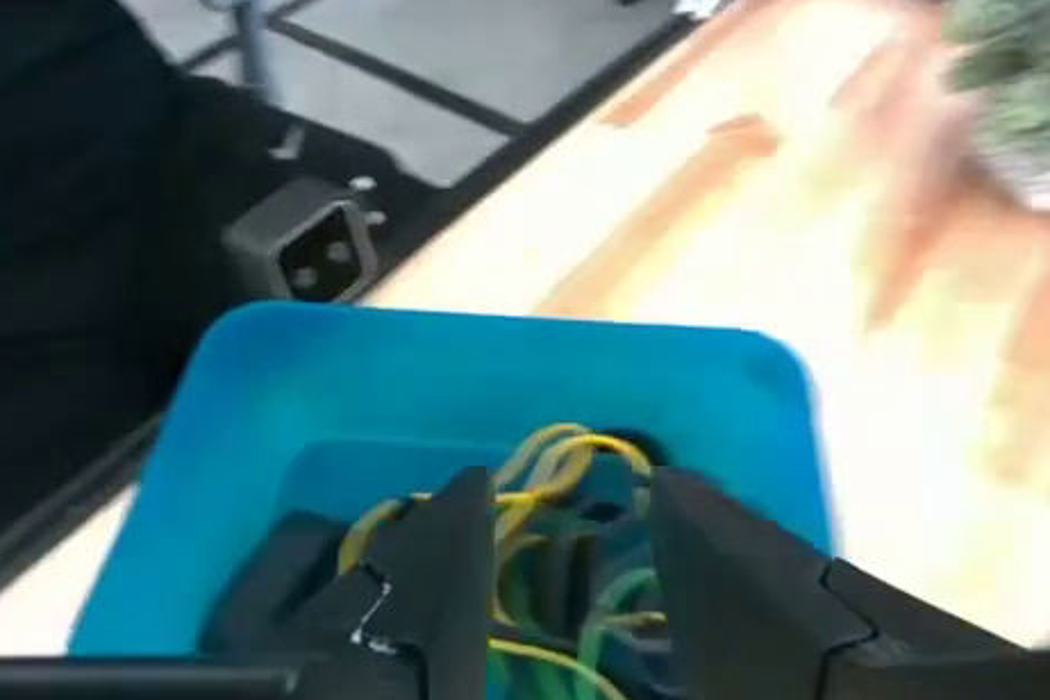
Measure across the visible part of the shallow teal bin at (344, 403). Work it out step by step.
Actual size ≈ 19.1 cm
Edges: (142, 492), (808, 383)
Size in pixels = √((808 - 142)² + (492 - 383)²) = 675 px
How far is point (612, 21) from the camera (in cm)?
199.6
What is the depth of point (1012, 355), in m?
0.300
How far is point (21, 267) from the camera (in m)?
0.443
